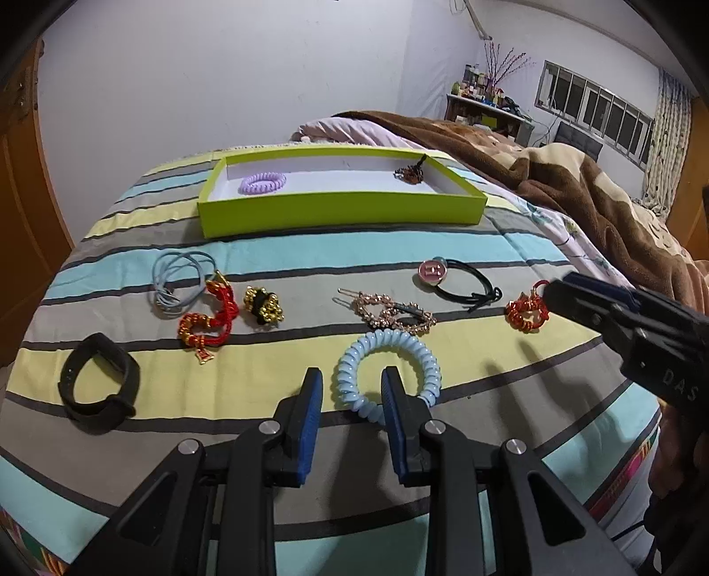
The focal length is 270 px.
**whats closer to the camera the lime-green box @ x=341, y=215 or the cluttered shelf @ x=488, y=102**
The lime-green box

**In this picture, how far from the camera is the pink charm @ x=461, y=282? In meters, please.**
~0.195 m

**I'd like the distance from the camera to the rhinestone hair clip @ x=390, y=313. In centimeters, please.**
~16.6 cm

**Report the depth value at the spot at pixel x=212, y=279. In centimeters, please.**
~16.8 cm

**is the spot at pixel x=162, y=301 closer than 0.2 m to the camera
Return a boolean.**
True

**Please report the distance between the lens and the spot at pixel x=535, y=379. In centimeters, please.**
~13.8 cm

